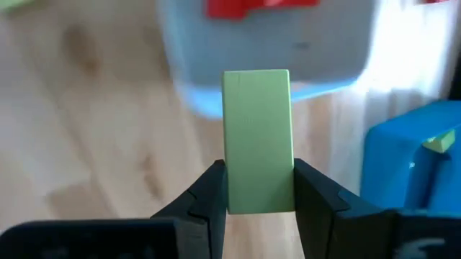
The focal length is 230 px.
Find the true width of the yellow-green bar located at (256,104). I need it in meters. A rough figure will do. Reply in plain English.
In reality, the yellow-green bar located at (256,104) is 0.03 m wide.
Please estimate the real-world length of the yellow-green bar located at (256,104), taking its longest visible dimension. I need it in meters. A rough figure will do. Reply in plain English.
Based on the photo, the length of the yellow-green bar located at (256,104) is estimated at 0.06 m.
